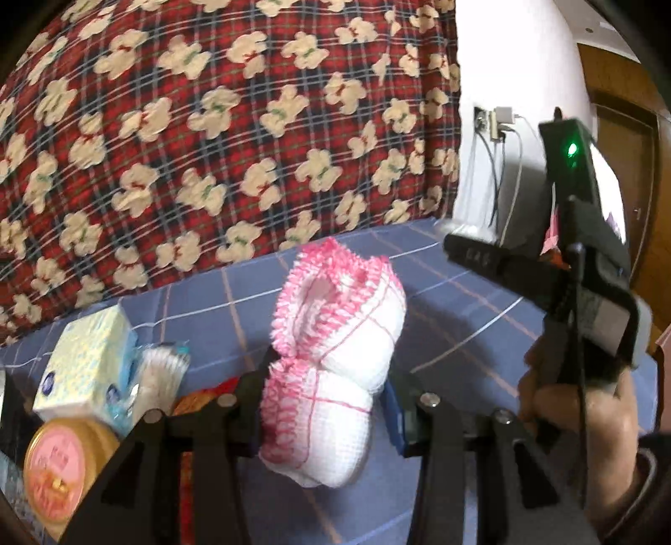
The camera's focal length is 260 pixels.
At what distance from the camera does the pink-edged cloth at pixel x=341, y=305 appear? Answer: roughly 9.5 cm
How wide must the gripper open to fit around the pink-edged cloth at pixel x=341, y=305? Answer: roughly 4.3 cm
